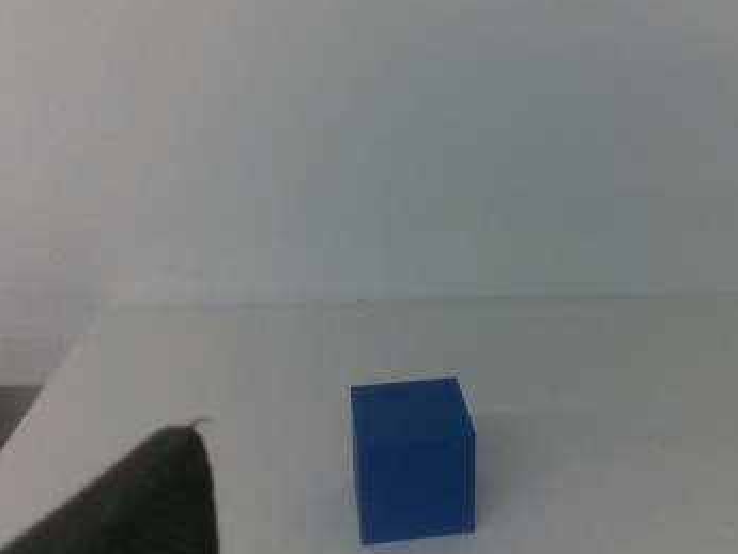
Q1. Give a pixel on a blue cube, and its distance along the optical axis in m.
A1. (x=416, y=460), 0.412 meters

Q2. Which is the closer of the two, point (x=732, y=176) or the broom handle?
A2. not visible

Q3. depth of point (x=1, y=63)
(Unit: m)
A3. approximately 0.604 meters

